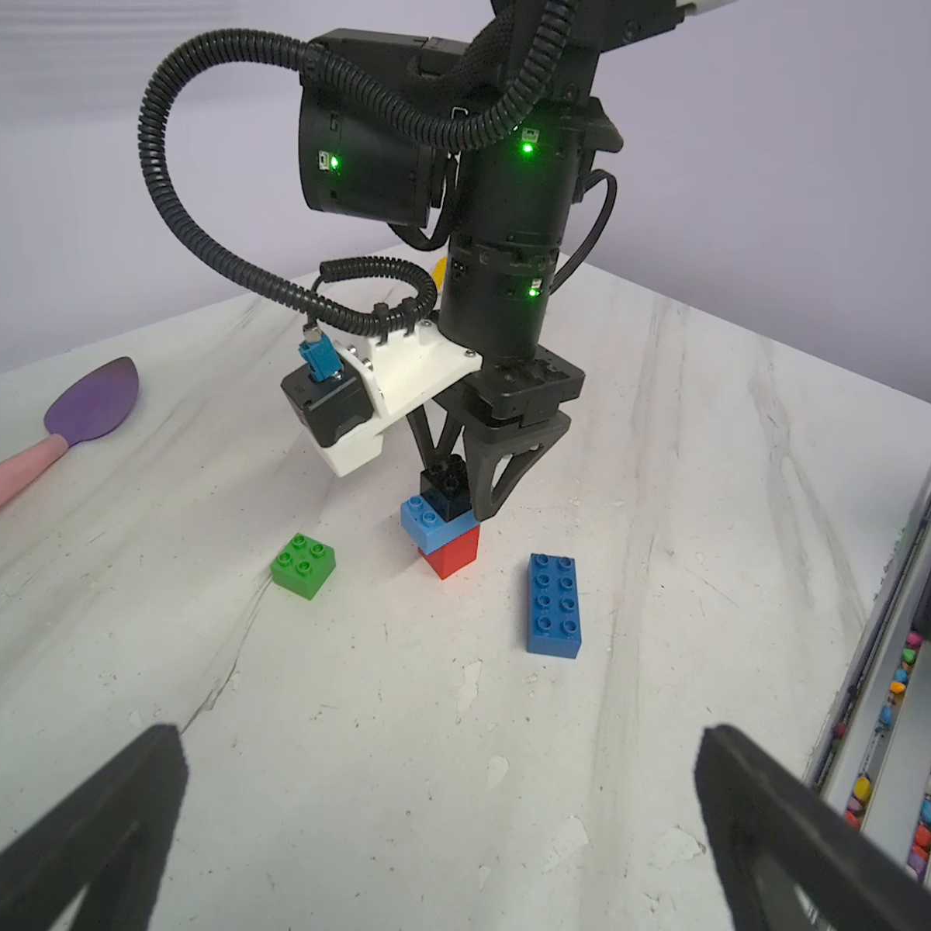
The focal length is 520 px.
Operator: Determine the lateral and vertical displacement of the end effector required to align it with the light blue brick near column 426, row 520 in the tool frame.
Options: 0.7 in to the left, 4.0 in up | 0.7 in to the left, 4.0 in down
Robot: 0.7 in to the left, 4.0 in down
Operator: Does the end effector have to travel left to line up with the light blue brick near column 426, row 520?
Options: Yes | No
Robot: Yes
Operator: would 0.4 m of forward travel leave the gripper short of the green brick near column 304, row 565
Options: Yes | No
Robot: No
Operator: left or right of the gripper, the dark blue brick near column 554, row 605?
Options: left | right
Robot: right
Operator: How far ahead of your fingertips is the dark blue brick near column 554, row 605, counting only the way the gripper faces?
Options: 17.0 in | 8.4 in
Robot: 8.4 in
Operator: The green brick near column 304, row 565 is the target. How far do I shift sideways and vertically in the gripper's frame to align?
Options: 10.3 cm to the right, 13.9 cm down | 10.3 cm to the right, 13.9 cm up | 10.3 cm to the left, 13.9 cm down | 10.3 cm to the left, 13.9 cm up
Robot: 10.3 cm to the left, 13.9 cm down
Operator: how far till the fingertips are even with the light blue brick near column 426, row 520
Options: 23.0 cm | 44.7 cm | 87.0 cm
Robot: 23.0 cm
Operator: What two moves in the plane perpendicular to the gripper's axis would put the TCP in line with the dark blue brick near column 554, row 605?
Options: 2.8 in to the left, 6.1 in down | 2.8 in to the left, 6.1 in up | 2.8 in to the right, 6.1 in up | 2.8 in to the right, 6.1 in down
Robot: 2.8 in to the right, 6.1 in down
